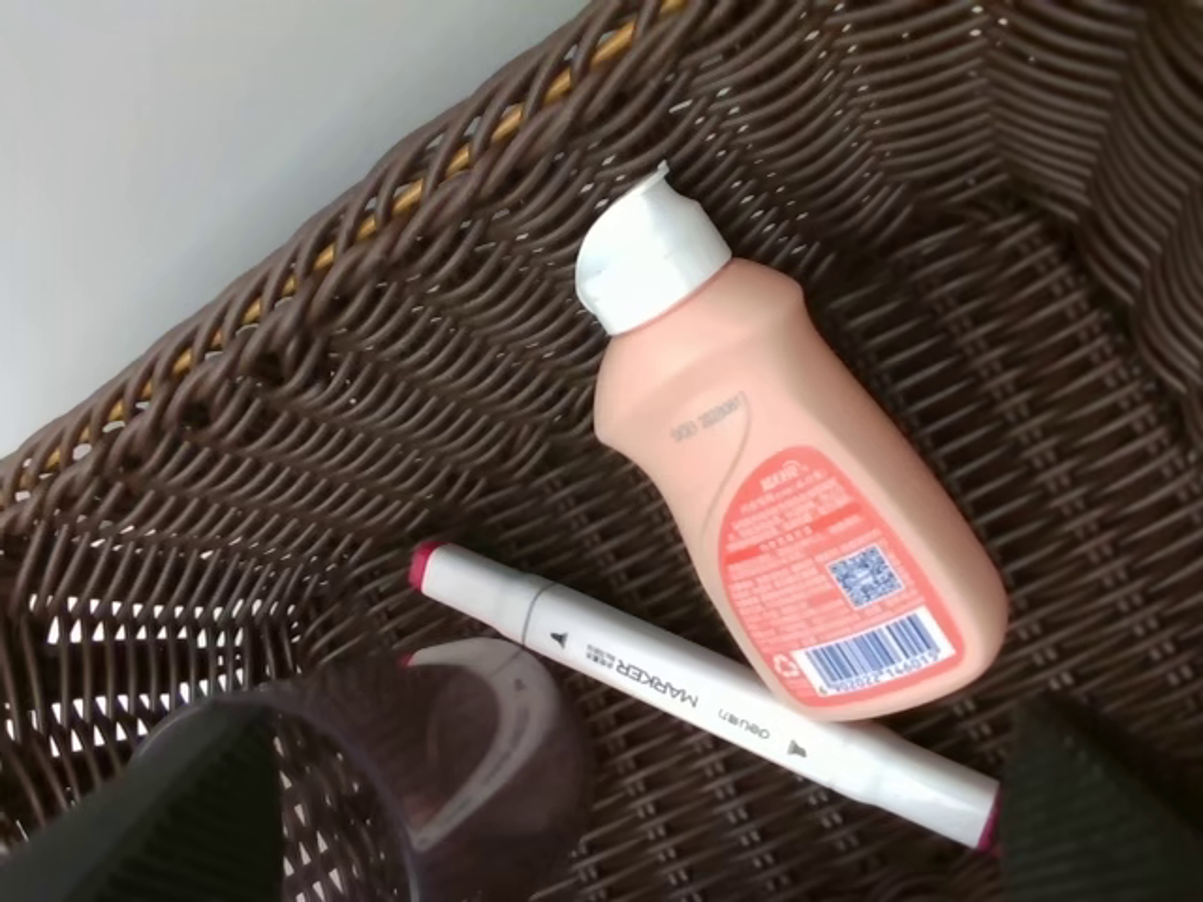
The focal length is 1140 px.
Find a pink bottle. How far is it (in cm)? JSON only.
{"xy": [792, 508], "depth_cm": 22.1}
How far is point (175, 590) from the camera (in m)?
0.301
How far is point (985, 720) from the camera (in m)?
0.255
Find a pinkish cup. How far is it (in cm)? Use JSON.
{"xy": [453, 754], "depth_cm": 23.3}
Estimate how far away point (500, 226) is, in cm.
22.2
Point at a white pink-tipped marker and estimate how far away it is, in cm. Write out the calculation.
Location: (696, 696)
Opposite edges: (690, 722), (719, 657)
Span in pixels = sqrt((719 - 690)^2 + (722 - 657)^2) = 71 px
Real span ≈ 1.7 cm
Depth = focal length * real span / span in pixels = 1140 * 1.7 / 71 = 27.3 cm
